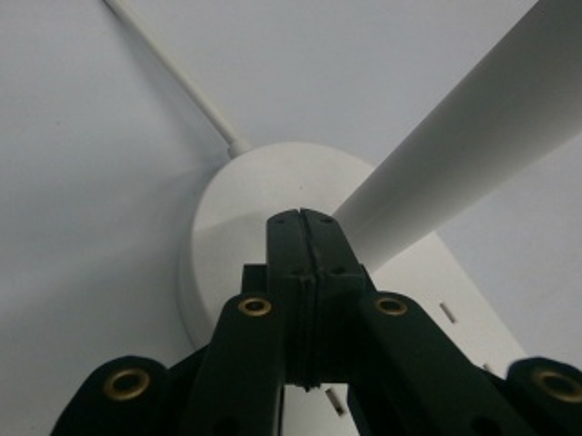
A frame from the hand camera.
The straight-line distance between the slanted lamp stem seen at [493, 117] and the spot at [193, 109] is 140 millimetres.
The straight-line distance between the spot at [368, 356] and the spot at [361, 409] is 12 millimetres.
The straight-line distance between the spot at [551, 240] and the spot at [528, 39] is 213 millimetres.
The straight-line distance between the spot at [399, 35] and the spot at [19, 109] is 246 millimetres.
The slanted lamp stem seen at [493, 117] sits 74 millimetres from the camera.
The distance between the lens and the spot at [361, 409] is 73 millimetres.
